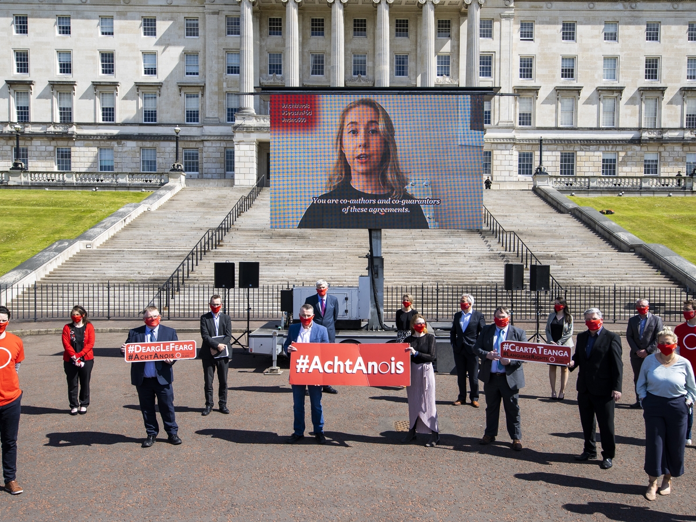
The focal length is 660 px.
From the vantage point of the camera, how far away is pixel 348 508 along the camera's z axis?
720 centimetres

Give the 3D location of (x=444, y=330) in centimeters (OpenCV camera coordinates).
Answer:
(233, 167, 1584)

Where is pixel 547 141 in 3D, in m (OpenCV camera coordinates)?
(17.63, -10.51, 57.87)

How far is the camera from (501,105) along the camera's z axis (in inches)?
2239

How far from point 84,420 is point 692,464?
9065mm

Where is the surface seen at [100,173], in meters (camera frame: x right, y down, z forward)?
(-17.63, -6.25, 47.40)

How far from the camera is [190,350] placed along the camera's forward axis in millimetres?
9733

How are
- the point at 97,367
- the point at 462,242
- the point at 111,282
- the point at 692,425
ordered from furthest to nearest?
the point at 462,242
the point at 111,282
the point at 97,367
the point at 692,425

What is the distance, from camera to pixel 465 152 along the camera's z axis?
15793mm

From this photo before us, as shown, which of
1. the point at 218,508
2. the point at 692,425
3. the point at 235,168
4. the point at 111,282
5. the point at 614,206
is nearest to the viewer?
the point at 218,508

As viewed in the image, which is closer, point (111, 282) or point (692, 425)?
point (692, 425)

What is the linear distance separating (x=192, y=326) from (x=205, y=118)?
131ft

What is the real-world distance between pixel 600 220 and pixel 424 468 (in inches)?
1107

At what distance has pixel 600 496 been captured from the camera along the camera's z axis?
24.7ft

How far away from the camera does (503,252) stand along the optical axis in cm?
3002

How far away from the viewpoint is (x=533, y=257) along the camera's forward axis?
94.3 feet

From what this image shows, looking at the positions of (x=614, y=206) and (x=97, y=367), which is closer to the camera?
(x=97, y=367)

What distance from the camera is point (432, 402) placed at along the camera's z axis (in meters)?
9.47

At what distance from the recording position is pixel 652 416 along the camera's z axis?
7.54m

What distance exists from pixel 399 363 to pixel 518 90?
53403 millimetres

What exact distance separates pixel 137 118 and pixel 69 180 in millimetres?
13348

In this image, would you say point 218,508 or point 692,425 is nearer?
point 218,508

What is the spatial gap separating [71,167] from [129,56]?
10929 mm
